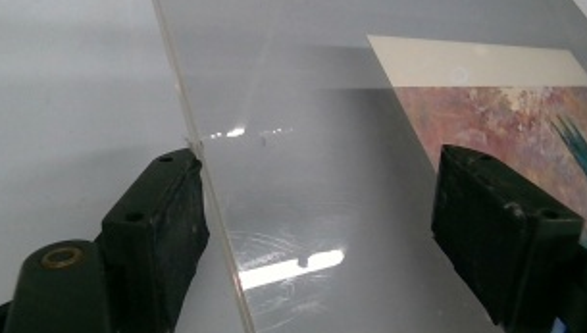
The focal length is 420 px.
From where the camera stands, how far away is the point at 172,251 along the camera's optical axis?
0.250 feet

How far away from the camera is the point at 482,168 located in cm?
8.9

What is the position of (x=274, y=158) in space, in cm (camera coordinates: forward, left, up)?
(13.8, 0.6, 0.2)

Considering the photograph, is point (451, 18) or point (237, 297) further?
point (451, 18)

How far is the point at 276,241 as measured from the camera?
12.8 cm

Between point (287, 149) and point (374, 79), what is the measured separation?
2.25 inches

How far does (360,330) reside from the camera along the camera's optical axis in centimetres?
13.2

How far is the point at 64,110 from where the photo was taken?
112 millimetres

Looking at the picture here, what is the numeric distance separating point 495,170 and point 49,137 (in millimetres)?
109

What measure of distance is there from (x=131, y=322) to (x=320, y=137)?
0.10 meters

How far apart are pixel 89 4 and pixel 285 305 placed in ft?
0.35

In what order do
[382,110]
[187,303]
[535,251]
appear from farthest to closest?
[382,110] → [187,303] → [535,251]

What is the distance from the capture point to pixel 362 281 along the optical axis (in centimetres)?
13.8

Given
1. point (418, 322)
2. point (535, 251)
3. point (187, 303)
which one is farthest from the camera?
point (418, 322)

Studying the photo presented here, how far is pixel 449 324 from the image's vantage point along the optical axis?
144 millimetres

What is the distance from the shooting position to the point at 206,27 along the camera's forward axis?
0.14 m

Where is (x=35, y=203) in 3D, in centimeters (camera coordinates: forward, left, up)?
(10.1, 6.3, -0.9)

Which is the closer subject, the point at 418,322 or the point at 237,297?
the point at 237,297

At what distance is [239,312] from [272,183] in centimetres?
4.1

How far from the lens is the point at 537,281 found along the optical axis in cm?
7.3

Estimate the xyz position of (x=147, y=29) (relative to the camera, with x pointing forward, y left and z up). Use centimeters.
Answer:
(13.3, 4.7, 4.4)

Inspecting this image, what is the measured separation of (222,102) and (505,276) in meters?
0.10

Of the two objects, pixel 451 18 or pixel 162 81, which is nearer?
pixel 162 81
